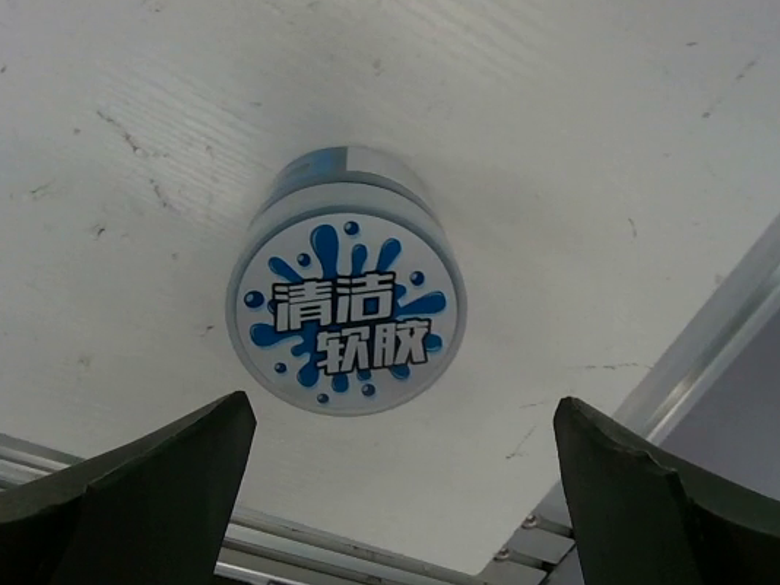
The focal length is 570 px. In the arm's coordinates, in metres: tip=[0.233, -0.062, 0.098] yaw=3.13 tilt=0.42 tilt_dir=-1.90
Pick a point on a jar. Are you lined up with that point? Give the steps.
Jar: at (346, 285)
Going straight down, the gripper lands at: (397, 377)
Gap right in the picture ≈ -0.012 m
Gap up in the picture ≈ 0.028 m
Picture right, in the arm's axes = (cos(yaw), sin(yaw)) = (cos(3.13), sin(3.13)) = (-1.000, 0.012)
Picture up, in the arm's axes = (-sin(yaw), cos(yaw)) = (-0.012, -1.000)
Move = gap right · picture right + gap up · picture up = -0.012 · (-1.000, 0.012) + 0.028 · (-0.012, -1.000) = (0.012, -0.028) m
Target = tip + move = (0.233, -0.062) + (0.012, -0.028) = (0.245, -0.090) m
Distance to move = √(0.012² + (-0.028)²) = 0.030 m
Lined up (within 0.02 m)? 0.030 ≥ 0.02, so no
